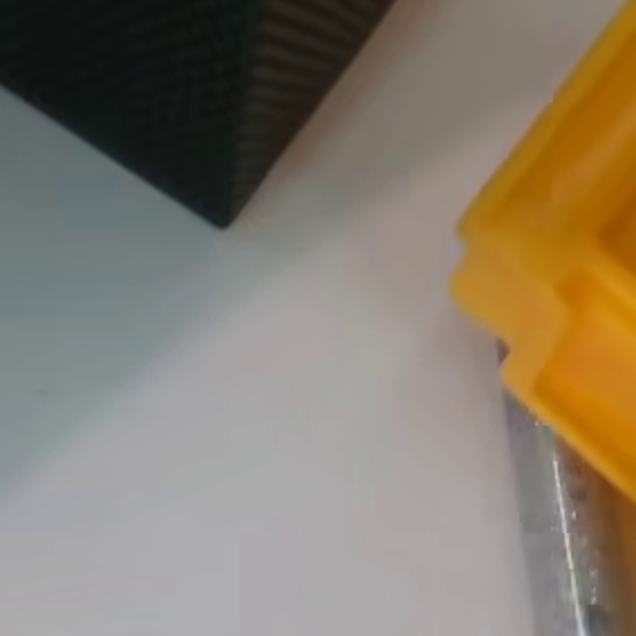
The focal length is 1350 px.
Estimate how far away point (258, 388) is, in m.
0.21
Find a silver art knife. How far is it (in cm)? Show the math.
Location: (572, 612)
Edge pixels: (529, 578), (620, 564)
Size in pixels = √((620 - 529)² + (578 - 564)²) = 92 px
Actual size ≈ 1.3 cm
Depth = focal length × actual size / size in pixels = 1350 × 1.3 / 92 = 19.1 cm
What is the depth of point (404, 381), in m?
0.21
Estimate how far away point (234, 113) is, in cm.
17.9
